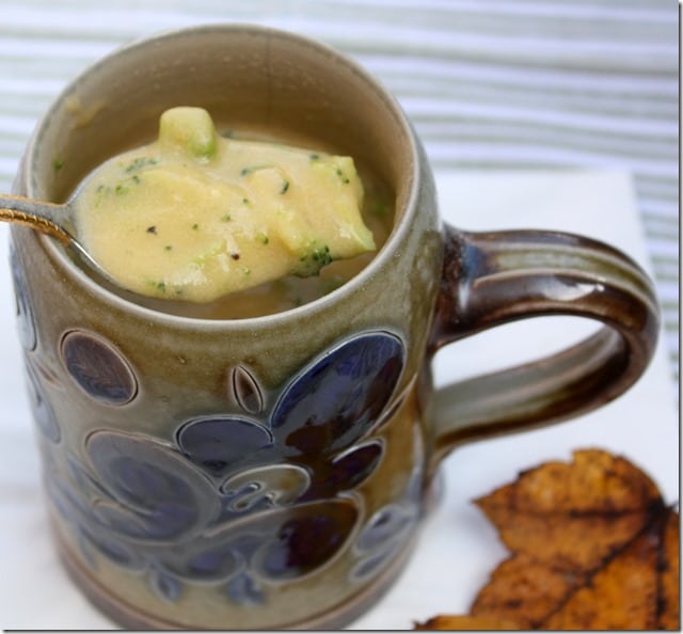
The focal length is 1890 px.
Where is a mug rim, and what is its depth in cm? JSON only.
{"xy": [271, 317], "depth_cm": 37.5}
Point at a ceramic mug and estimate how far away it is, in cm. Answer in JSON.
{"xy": [288, 389], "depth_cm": 38.4}
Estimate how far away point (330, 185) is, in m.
0.408
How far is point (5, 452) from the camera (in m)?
0.496
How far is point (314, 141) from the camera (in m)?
0.448
